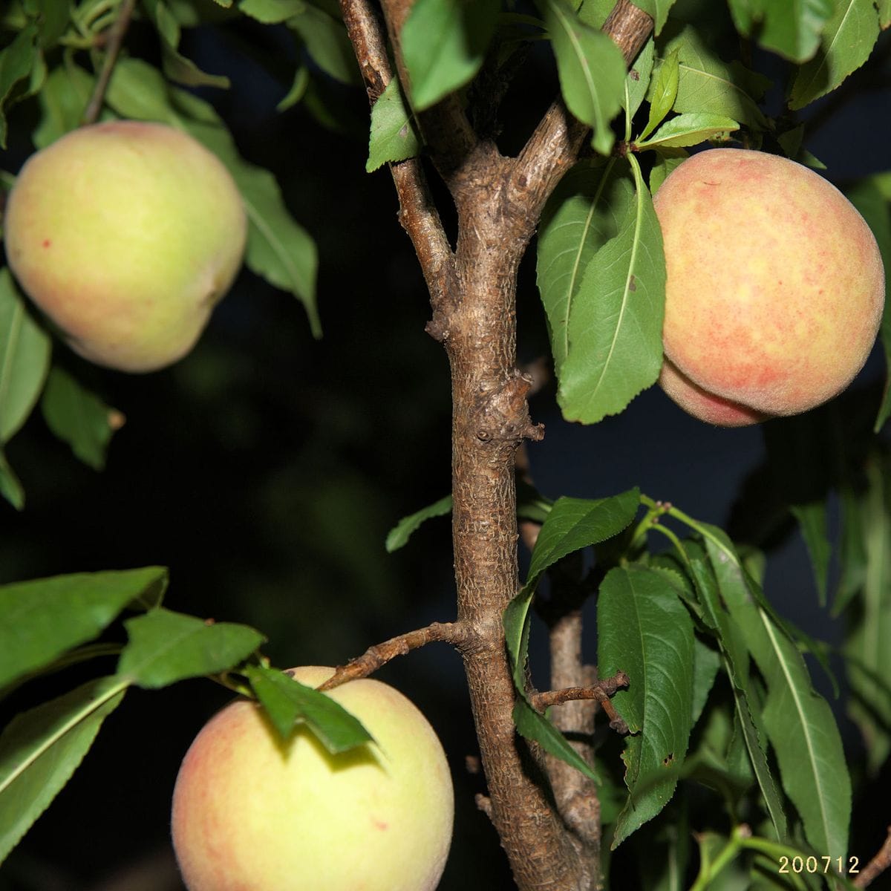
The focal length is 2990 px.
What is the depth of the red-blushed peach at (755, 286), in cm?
71.1
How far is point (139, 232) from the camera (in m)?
0.811
